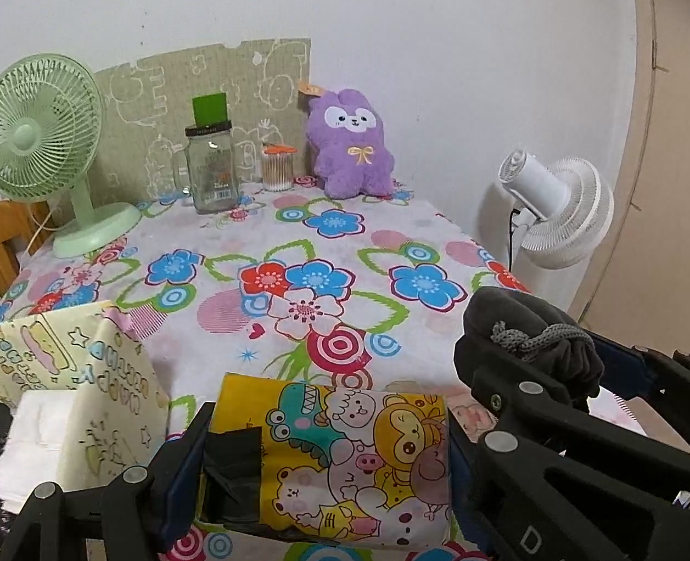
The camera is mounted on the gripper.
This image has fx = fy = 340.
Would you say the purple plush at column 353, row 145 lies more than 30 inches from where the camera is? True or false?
False

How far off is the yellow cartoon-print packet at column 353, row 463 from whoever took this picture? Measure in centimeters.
That's 8.5 centimeters.

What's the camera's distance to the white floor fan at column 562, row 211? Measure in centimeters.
The white floor fan at column 562, row 211 sits about 62.7 centimeters away.

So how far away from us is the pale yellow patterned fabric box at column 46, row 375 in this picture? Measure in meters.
It's about 0.154 meters away.

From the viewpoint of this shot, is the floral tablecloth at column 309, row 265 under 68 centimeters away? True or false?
True

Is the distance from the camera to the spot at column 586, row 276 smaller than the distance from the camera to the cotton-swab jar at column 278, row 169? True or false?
False

